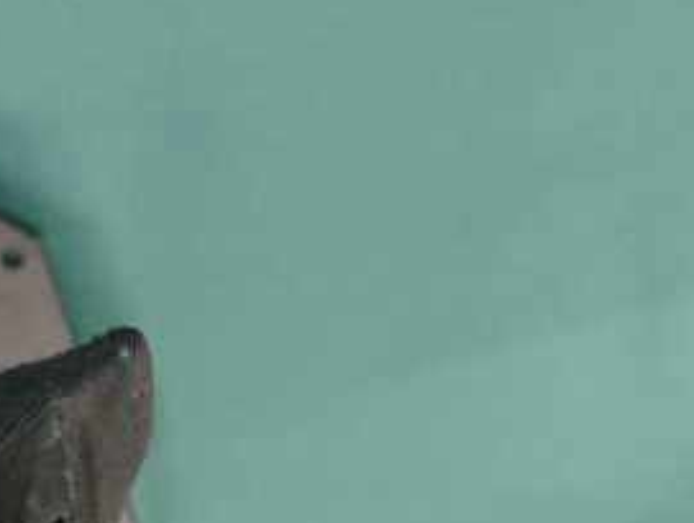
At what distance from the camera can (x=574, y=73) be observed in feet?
1.332

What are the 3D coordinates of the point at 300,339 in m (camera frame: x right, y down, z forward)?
(-0.012, 0.020, 0.422)

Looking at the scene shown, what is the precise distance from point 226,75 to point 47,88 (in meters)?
0.042

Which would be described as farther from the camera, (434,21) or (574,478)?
(574,478)

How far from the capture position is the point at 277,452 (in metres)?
0.434

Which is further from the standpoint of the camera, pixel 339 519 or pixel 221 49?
pixel 339 519

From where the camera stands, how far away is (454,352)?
1.408 ft

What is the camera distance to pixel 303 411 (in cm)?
43.0

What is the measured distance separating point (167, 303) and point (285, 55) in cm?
7.0

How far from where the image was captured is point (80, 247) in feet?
1.332

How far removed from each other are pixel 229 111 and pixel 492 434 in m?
0.115

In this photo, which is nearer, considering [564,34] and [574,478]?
[564,34]

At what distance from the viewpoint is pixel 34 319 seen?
39.3 cm

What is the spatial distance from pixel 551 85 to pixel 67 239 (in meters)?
0.126

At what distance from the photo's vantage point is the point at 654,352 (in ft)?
1.433

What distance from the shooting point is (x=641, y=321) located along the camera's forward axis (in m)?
0.433

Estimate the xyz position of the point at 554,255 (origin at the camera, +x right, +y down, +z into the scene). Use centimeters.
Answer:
(5.4, -0.2, 42.3)

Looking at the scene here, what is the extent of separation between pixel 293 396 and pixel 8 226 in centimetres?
8.9

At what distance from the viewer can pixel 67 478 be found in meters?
0.142

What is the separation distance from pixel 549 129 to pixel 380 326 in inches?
2.64

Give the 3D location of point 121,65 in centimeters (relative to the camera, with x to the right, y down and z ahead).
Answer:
(-5.3, -4.6, 39.1)
